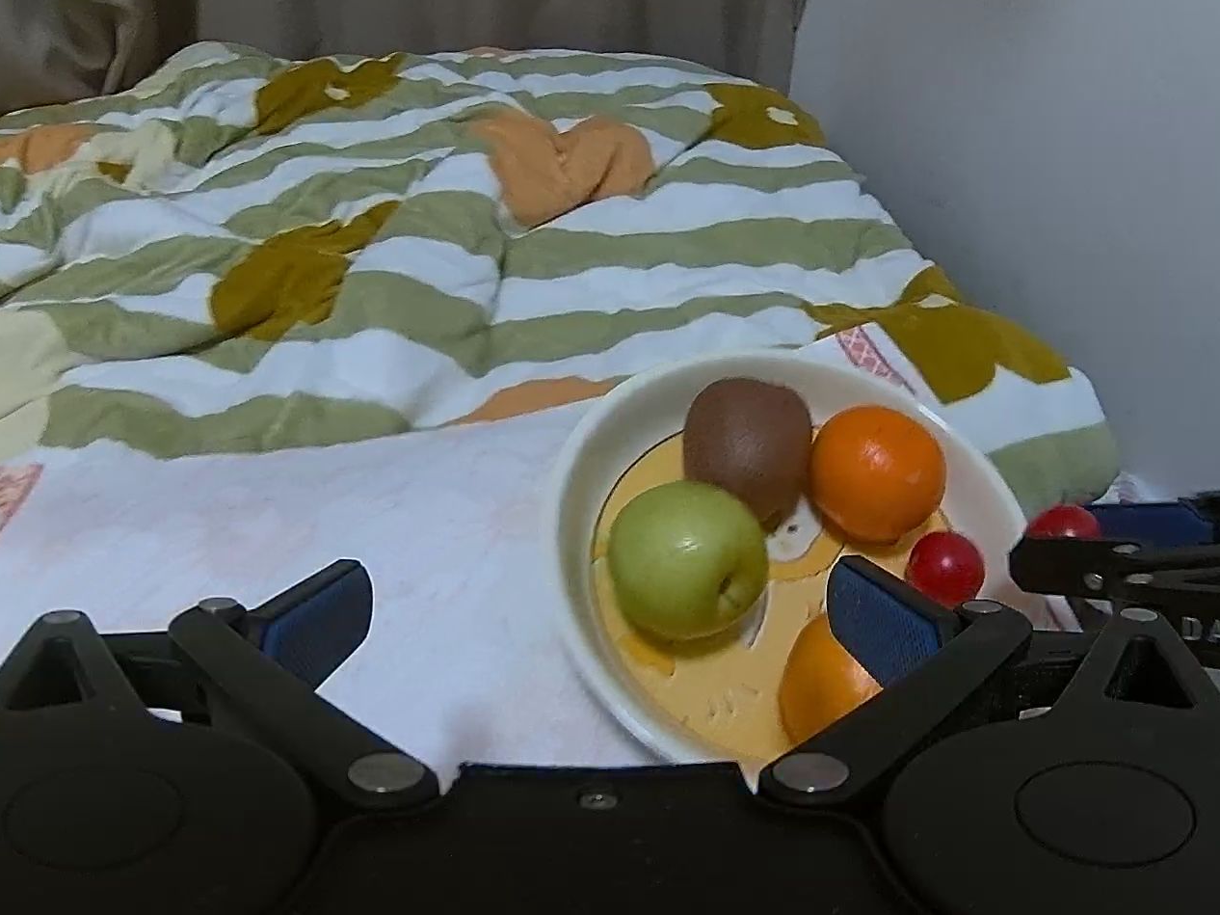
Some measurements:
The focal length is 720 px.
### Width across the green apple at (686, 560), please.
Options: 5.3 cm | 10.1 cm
5.3 cm

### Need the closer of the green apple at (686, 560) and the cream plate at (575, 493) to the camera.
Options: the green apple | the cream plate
the green apple

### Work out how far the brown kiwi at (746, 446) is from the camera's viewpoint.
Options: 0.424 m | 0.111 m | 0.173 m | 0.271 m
0.271 m

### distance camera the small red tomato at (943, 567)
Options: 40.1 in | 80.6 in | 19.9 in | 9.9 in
9.9 in

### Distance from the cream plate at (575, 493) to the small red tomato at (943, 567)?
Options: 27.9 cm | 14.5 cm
14.5 cm

